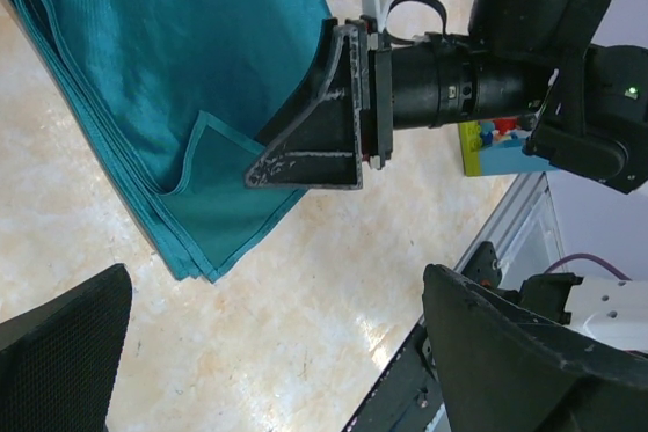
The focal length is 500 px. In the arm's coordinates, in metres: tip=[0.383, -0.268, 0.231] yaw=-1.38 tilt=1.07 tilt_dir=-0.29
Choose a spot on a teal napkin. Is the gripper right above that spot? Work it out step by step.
Teal napkin: at (172, 19)
Where the gripper would land: (57, 249)
Gap right in the picture ≈ 0.075 m
Gap up in the picture ≈ 0.162 m
Picture right, in the arm's axes = (cos(yaw), sin(yaw)) = (cos(-1.38), sin(-1.38)) = (0.190, -0.982)
Picture up, in the arm's axes = (-sin(yaw), cos(yaw)) = (0.982, 0.190)
Move = gap right × picture right + gap up × picture up = 0.075 × (0.190, -0.982) + 0.162 × (0.982, 0.190) = (0.173, -0.043) m
Goal = tip + move = (0.383, -0.268) + (0.173, -0.043) = (0.556, -0.311) m
Length of the move = √(0.173² + (-0.043)²) = 0.178 m
Lined up (within 0.02 m)? 0.178 ≥ 0.02, so no
